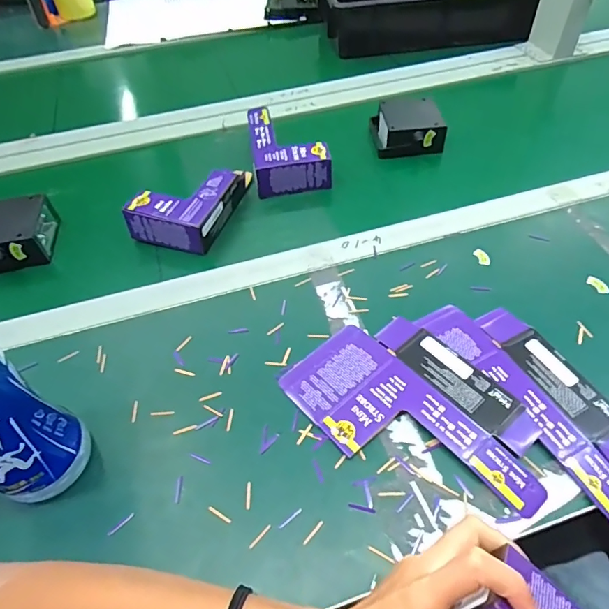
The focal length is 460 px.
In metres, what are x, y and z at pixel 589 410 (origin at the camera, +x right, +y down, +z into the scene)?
(0.235, 0.087, 0.374)

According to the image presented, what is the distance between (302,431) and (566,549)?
0.273 m

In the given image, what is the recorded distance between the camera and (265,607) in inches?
10.79

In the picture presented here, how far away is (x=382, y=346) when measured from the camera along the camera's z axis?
42.5cm

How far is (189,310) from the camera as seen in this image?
0.467 m

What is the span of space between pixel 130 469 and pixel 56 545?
0.225 feet

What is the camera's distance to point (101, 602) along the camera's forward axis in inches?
10.92

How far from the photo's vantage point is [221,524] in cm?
33.9

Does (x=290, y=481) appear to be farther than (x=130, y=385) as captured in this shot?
No

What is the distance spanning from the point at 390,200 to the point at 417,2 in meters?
0.465

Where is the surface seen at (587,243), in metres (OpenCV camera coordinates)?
(0.314, -0.068, 0.503)

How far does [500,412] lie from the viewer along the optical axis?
0.373 metres

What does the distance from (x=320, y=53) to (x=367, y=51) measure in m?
0.174

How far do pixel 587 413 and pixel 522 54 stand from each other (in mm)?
687

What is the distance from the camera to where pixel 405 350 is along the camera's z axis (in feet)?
1.358

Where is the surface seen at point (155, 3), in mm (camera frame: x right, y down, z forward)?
(-347, -703, 1086)

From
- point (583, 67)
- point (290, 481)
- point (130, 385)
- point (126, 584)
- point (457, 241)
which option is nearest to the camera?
point (126, 584)

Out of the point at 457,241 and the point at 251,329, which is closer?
the point at 251,329

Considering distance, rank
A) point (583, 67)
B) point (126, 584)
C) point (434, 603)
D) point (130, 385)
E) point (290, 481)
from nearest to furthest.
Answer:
point (434, 603) → point (126, 584) → point (290, 481) → point (130, 385) → point (583, 67)

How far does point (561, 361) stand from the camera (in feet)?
1.324

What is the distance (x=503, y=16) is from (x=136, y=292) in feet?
2.789

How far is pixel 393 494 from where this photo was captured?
1.138 ft

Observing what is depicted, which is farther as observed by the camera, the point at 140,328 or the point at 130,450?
the point at 140,328
